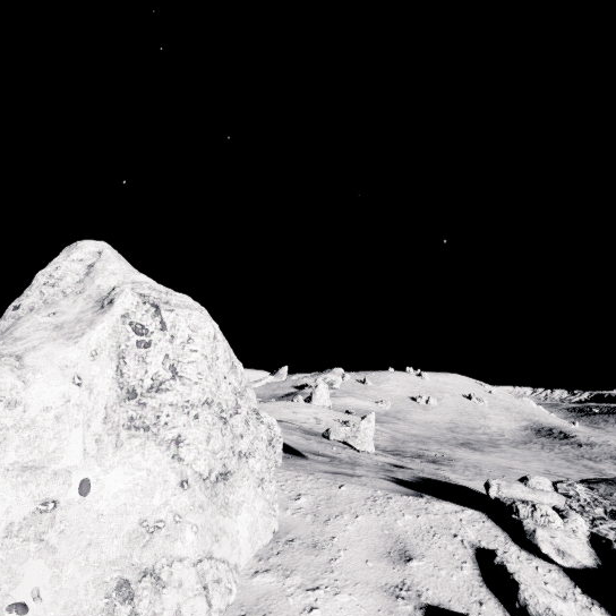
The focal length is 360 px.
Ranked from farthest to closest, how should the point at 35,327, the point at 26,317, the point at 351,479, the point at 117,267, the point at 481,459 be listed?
the point at 481,459, the point at 351,479, the point at 117,267, the point at 26,317, the point at 35,327

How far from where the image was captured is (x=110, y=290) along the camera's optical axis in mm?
3025

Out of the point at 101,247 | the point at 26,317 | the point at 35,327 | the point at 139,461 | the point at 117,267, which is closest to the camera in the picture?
the point at 139,461

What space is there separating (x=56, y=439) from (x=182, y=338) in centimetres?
99

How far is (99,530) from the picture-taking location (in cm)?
203

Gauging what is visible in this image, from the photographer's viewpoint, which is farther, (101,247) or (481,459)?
(481,459)

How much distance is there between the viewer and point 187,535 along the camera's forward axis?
7.34 feet

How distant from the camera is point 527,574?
2813 millimetres

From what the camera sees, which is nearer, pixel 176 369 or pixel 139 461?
pixel 139 461

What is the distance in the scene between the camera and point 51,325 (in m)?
2.62

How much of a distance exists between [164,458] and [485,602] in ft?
8.33

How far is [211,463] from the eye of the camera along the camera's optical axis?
2.60 metres

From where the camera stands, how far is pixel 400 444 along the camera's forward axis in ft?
120

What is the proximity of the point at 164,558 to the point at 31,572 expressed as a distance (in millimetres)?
654

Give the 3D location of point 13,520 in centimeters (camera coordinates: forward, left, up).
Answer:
(179, 147, -106)

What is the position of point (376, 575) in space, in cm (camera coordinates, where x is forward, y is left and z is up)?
(271, -51, -200)

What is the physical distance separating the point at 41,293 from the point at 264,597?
2.92 meters

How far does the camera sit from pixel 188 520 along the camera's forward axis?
2284 mm

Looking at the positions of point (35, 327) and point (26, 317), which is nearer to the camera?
point (35, 327)

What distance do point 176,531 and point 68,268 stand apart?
2431mm

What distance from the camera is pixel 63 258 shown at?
3.37 m

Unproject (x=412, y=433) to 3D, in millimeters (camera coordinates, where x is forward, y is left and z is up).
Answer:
(61442, -17619, -21321)

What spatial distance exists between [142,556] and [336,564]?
1.46m
